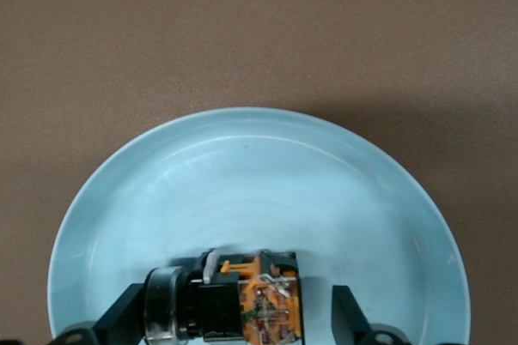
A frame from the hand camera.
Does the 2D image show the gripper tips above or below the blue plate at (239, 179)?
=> below
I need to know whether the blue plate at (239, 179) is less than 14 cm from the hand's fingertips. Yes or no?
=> yes
